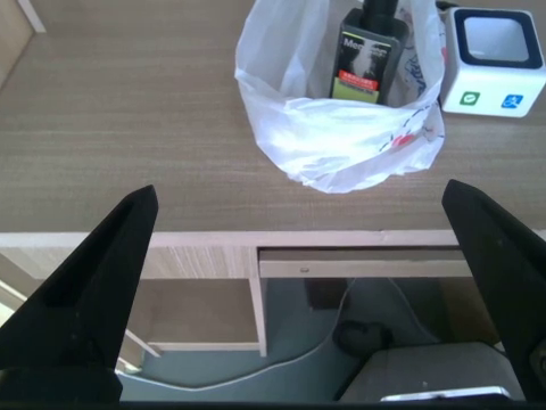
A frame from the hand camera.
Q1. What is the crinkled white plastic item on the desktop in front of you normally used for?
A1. Carrying or holding items

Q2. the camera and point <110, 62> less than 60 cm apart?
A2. yes

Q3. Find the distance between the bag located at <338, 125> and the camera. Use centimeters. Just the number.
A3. 31.1

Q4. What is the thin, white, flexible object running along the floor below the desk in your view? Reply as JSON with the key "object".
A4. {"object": "cable"}

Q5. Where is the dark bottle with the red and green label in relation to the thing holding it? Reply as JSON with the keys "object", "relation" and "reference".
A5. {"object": "dark bottle", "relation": "in", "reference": "white plastic bag"}

